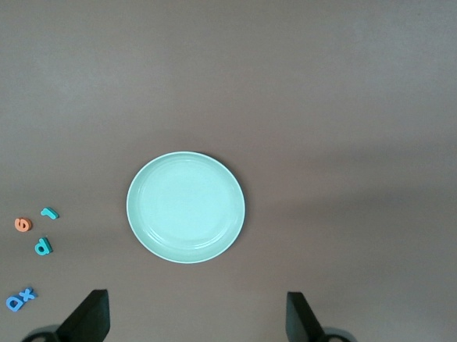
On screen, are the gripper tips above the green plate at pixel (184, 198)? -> No
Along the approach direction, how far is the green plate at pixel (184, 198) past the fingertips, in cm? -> 37 cm
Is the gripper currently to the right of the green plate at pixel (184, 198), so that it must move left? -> Yes
